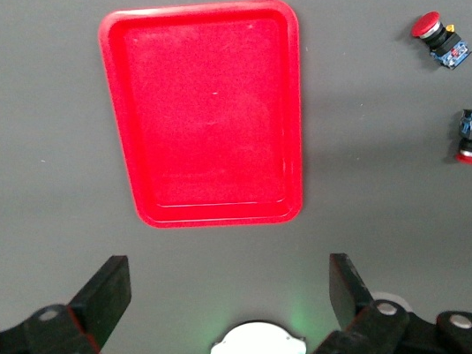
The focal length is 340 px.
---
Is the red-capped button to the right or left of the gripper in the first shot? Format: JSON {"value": "right"}
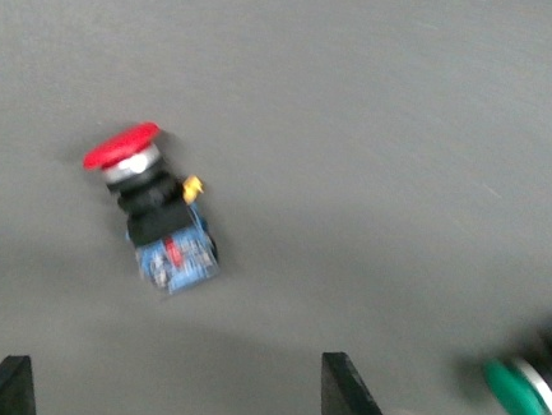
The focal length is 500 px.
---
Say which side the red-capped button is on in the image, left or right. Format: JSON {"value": "left"}
